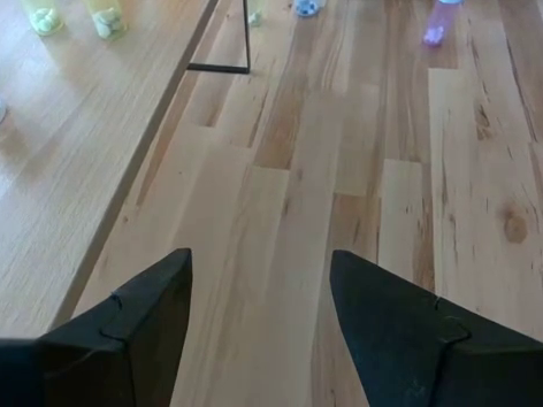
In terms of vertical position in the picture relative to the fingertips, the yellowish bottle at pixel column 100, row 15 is further up.
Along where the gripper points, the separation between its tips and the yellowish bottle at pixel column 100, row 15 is 193 millimetres.
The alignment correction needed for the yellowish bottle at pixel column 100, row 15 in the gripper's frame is 105 millimetres left and 91 millimetres up.
